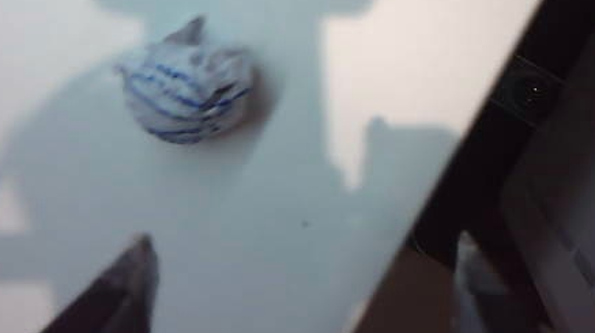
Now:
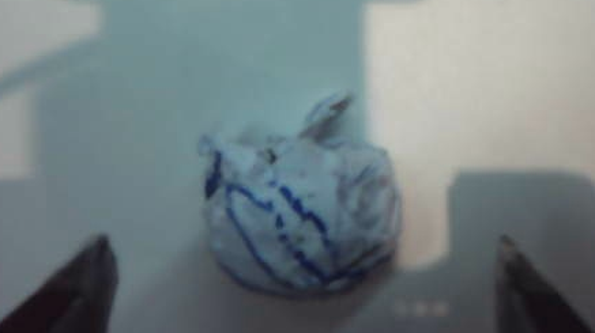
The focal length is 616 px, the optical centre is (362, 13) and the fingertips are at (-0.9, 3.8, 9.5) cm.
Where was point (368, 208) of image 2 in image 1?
[217, 66]
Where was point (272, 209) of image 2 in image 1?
[155, 78]
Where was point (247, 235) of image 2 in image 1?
[146, 99]
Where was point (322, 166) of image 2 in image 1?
[181, 50]
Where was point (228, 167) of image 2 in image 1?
[129, 70]
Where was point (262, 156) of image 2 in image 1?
[146, 57]
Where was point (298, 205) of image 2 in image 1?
[169, 71]
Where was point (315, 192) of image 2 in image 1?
[177, 62]
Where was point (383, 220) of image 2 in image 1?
[231, 72]
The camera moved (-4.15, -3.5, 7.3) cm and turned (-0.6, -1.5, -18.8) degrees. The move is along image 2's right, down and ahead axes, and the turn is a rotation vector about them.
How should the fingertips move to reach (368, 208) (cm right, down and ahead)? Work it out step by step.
Same point in image 1: (217, 66)
Lens distortion: small
Without the rotation = (217, 66) rotated by (0.6, 1.5, 18.8) degrees = (225, 13)
Disparity in y = 13 - 208 = -195 px
Pixels from centre = 13 - 13 = 0 px
Depth = (focal length * move down - pixels from centre * move ahead) / disparity = (616 * (-3.5) - 0 * 7.3) / (-195) = (-2156 - 0) / (-195) = -2156 / (-195) = 11.1 cm
Right of the camera = (x - centre x) * depth / focal length = (368 - 362) * 11.1 / 616 = 0.1 cm
Down from the camera = (y - centre y) * depth / focal length = (208 - 13) * 11.1 / 616 = 3.5 cm
Offset = (right, down, depth) - fingertips = (0.1, 3.5, 11.1) - (-0.9, 3.8, 9.5) = (1.0, -0.3, 1.6) cm
Is that point where the fingertips would close? no
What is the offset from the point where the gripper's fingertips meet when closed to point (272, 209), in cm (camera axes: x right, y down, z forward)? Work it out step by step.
Same point in image 1: (155, 78)
Lens distortion: small
Without the rotation = (155, 78) rotated by (0.6, 1.5, 18.8) degrees = (164, 4)
Disparity in y = 4 - 209 = -205 px
Pixels from centre = 4 - 13 = -9 px
Depth = (focal length * move down - pixels from centre * move ahead) / disparity = (616 * (-3.5) - (-9) * 7.3) / (-205) = (-2156 - (-65.7)) / (-205) = -2090.3 / (-205) = 10.2 cm
Right of the camera = (x - centre x) * depth / focal length = (272 - 362) * 10.2 / 616 = -1.5 cm
Down from the camera = (y - centre y) * depth / focal length = (209 - 13) * 10.2 / 616 = 3.2 cm
Offset = (right, down, depth) - fingertips = (-1.5, 3.2, 10.2) - (-0.9, 3.8, 9.5) = (-0.6, -0.6, 0.7) cm
Is that point where the fingertips would close? maybe
